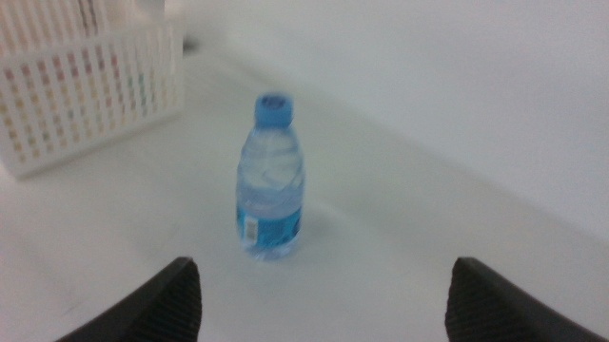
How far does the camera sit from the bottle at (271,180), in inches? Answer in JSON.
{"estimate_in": 14}
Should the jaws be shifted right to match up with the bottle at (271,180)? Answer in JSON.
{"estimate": false}
